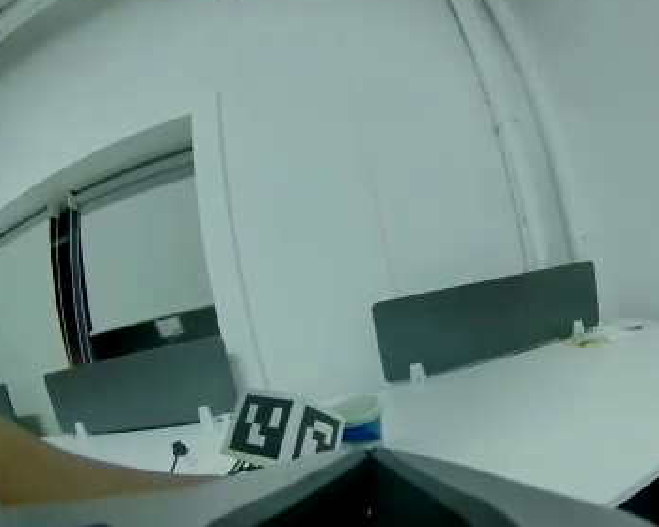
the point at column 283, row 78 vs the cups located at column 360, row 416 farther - The point at column 283, row 78
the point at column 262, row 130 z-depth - 96cm
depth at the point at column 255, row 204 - 93cm
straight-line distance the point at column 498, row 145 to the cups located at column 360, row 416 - 107cm
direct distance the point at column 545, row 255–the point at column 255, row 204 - 96cm
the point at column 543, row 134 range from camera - 91cm
